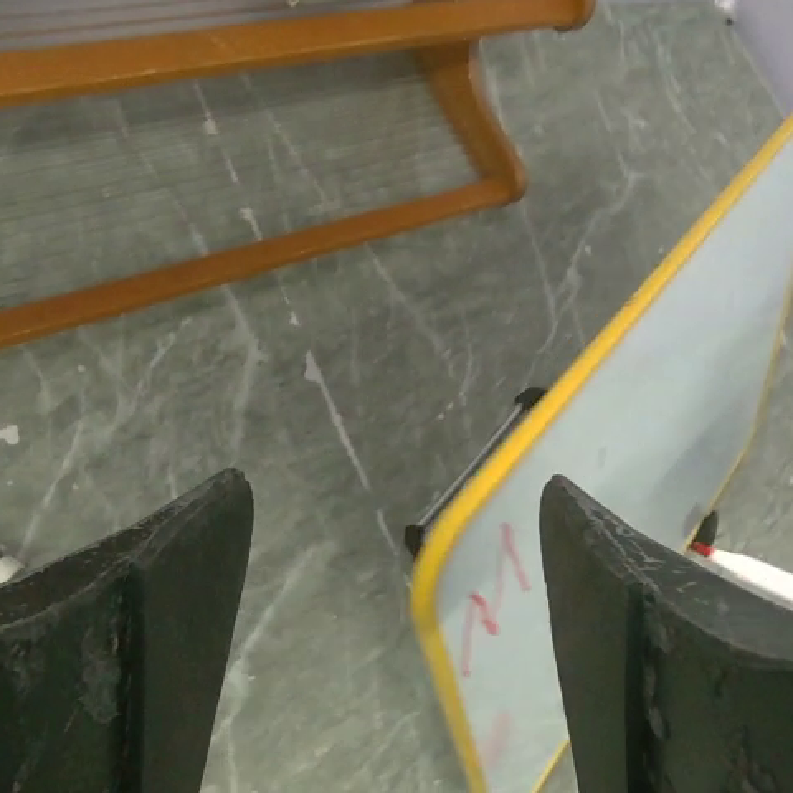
**Please report the left/right offset of the whiteboard @ <643, 425> from the gripper. Use a full sentence.**
Relative to the jaws, the side-to-side position of the whiteboard @ <643, 425> is 0.096 m to the right.

**I'd like the distance from the camera to the whiteboard @ <643, 425>. Use a full sentence.**
The estimated depth of the whiteboard @ <643, 425> from the camera is 0.296 m.

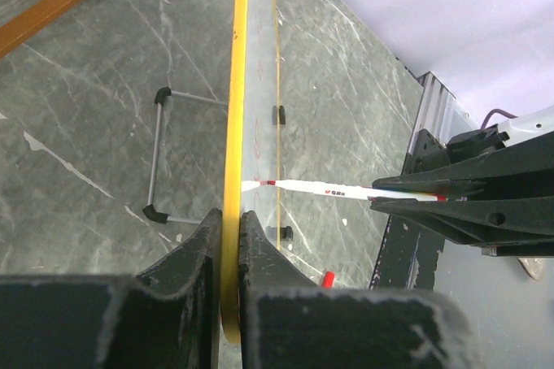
**Please report the left/right offset of the shiny plastic marker @ <317, 188> from the gripper. Use a full sentence.**
Relative to the jaws, the side-to-side position of the shiny plastic marker @ <317, 188> is 0.058 m to the right.

**I'd like the distance from the camera to the shiny plastic marker @ <317, 188>. Use a full sentence.**
The estimated depth of the shiny plastic marker @ <317, 188> from the camera is 0.266 m.

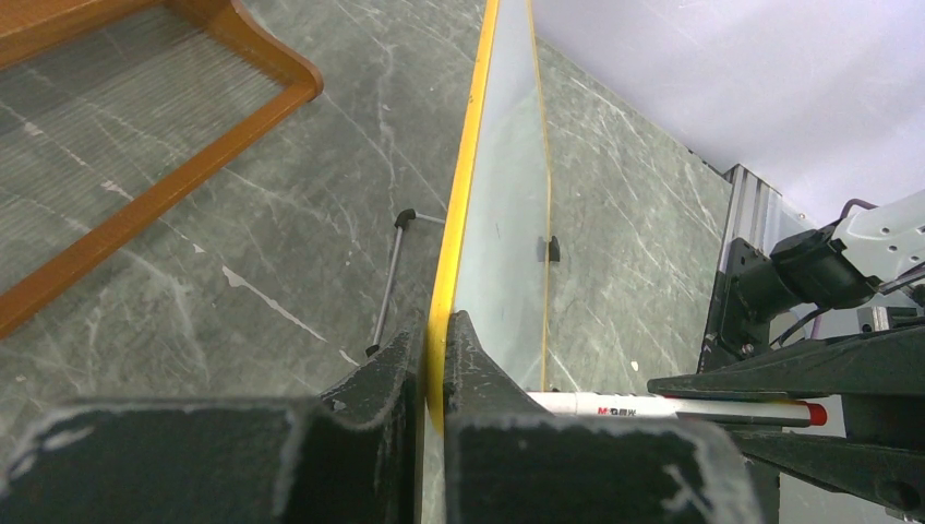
**Please report the left/right offset of the shiny plastic marker @ <794, 414> from the gripper. Use a full sentence.**
Relative to the jaws, the side-to-side position of the shiny plastic marker @ <794, 414> is 0.133 m to the right.

**I'd like the distance from the camera to the shiny plastic marker @ <794, 414>. Use a full sentence.**
The estimated depth of the shiny plastic marker @ <794, 414> from the camera is 0.178 m.

